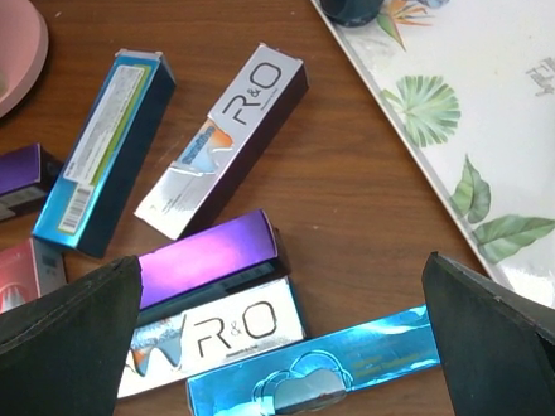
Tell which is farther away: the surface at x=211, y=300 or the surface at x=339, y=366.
surface at x=211, y=300

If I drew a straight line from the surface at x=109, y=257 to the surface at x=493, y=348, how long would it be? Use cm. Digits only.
40

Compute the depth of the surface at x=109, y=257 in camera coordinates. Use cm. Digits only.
44

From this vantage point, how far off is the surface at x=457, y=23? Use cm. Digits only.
44

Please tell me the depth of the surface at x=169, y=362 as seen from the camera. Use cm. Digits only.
36

